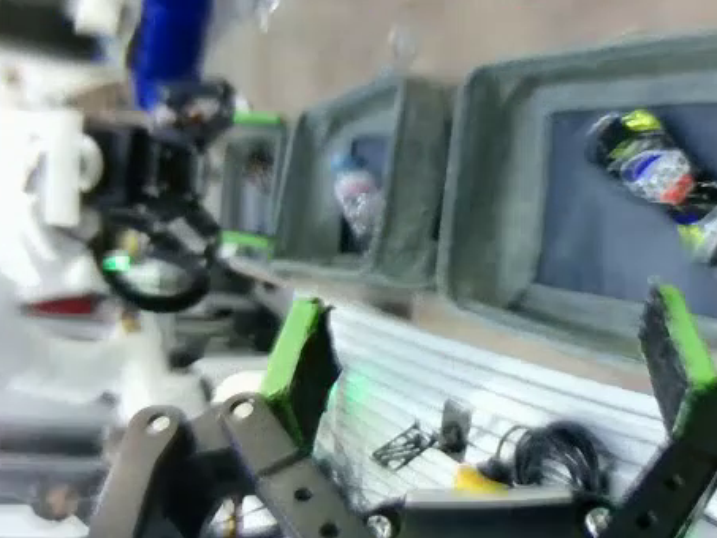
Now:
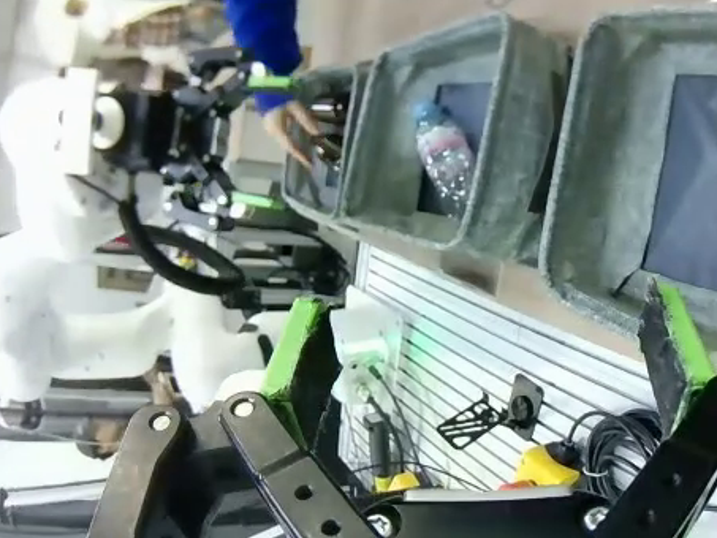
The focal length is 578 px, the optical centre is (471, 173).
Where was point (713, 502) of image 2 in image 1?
hidden
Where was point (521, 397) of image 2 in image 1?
[451, 424]
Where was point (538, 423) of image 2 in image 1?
[469, 444]
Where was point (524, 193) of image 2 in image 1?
[426, 224]
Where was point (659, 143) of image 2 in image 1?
[539, 171]
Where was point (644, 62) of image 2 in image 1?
[521, 103]
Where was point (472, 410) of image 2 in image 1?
[404, 436]
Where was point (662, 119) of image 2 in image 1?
[540, 150]
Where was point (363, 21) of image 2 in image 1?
[287, 85]
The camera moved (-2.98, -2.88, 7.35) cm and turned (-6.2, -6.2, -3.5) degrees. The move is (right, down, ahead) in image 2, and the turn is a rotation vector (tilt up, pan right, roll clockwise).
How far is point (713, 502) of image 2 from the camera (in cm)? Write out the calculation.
Match in image 1: hidden, so can't triangulate
Depth ~ 49.5 cm
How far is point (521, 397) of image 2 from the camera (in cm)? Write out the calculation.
Match in image 1: (451, 424)
Lens distortion: too large to triangulate
Depth ~ 74.8 cm
